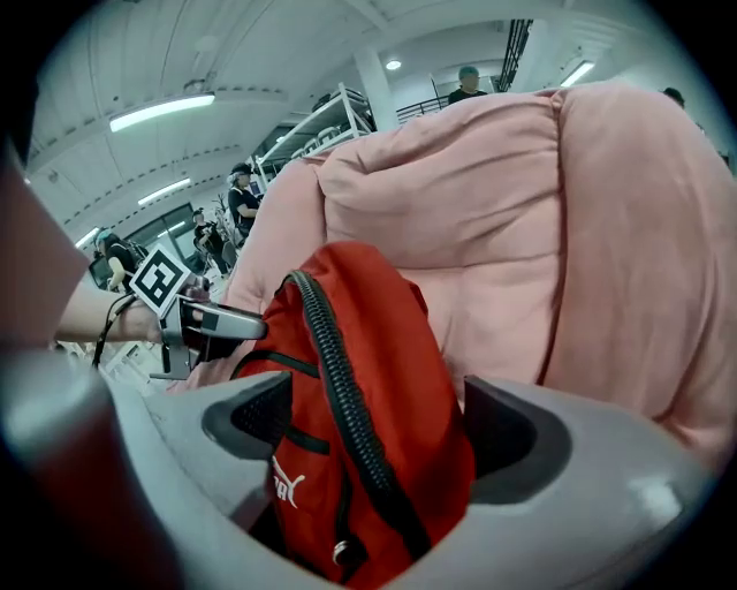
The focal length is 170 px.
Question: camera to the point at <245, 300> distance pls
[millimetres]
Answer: Approximately 284 mm.

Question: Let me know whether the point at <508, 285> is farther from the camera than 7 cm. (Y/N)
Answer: Y

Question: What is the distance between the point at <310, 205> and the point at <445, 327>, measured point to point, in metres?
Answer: About 0.309 m.

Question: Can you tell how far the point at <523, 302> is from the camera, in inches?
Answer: Close to 5.3 in.

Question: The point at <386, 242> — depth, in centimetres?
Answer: I'd estimate 23.3 cm.

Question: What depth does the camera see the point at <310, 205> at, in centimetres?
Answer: 30.2 cm from the camera.

